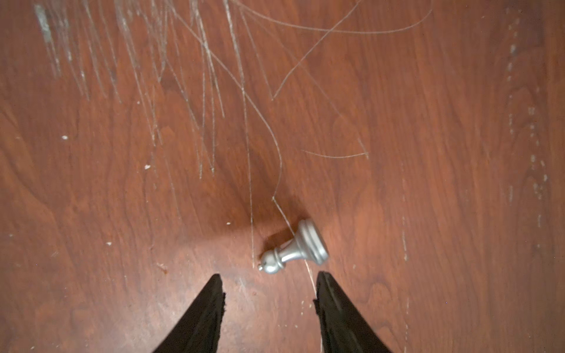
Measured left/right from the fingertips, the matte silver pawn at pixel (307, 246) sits 2.0 cm right.
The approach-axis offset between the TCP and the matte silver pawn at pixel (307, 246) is 2.9 cm.
